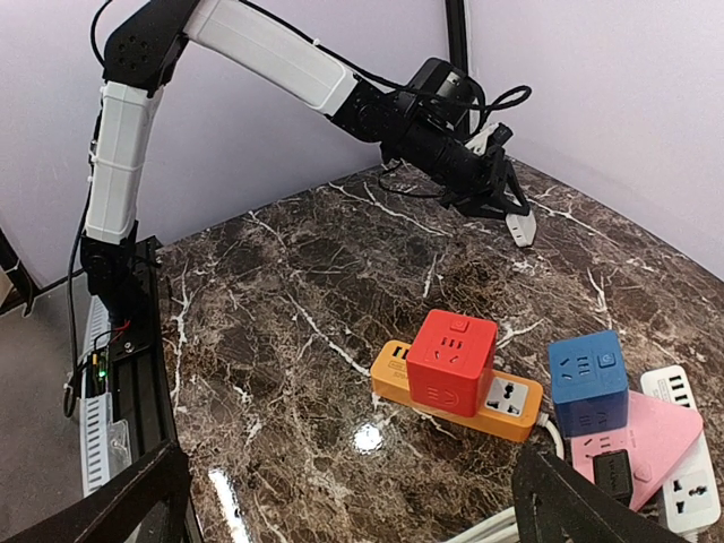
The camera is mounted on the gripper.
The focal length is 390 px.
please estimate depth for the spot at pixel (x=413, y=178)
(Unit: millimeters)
702 mm.
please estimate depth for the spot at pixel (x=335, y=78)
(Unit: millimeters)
353 mm.
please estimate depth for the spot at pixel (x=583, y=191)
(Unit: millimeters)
622 mm.
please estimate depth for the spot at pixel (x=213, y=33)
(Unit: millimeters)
303 mm.
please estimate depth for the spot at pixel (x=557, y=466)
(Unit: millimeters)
75 mm.
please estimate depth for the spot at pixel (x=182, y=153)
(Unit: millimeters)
625 mm.
